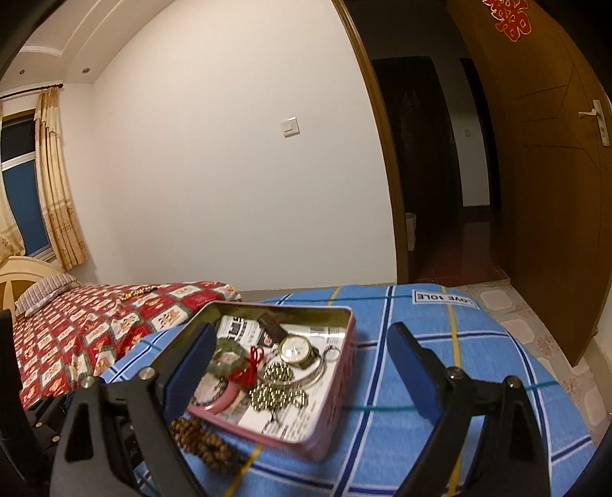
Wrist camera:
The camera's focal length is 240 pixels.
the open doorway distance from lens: 2.28 meters
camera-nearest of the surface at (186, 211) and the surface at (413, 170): the surface at (186, 211)
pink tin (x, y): (344, 367)
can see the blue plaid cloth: yes
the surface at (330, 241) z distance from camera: 1.32 meters
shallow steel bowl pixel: not found
